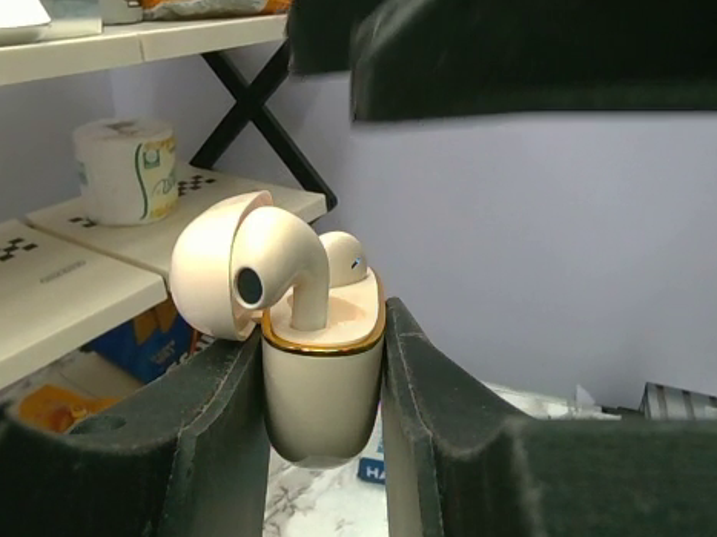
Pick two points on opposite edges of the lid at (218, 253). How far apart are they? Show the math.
True size ≈ 2.4 cm
Endpoints: (209, 333), (225, 199)
Size in the image = sqrt((225 - 209)^2 + (333 - 199)^2) = 135 px
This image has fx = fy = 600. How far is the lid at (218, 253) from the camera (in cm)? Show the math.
Depth = focal length * true size / size in the image = 600 * 2.4 / 135 = 10.7 cm
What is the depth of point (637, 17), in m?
0.09
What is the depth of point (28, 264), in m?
0.55
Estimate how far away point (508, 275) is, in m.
0.74
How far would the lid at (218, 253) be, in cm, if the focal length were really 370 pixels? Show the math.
Depth = focal length * true size / size in the image = 370 * 2.4 / 135 = 6.6 cm
